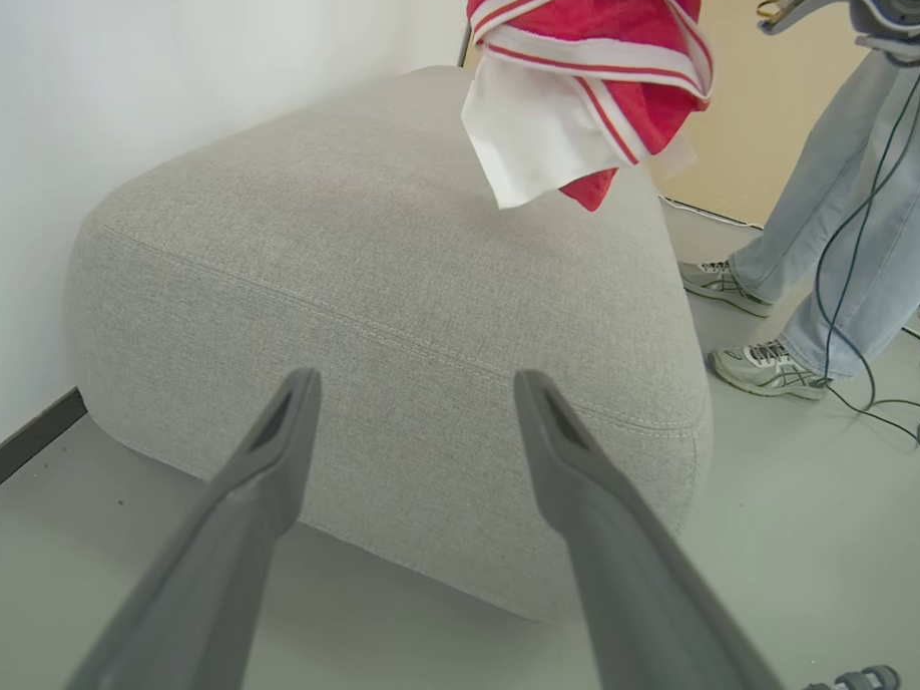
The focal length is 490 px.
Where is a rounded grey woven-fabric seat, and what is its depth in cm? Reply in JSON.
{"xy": [387, 270], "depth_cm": 35.9}
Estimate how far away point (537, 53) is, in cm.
28.7
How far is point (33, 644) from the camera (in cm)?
40.4
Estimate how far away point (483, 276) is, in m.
0.371
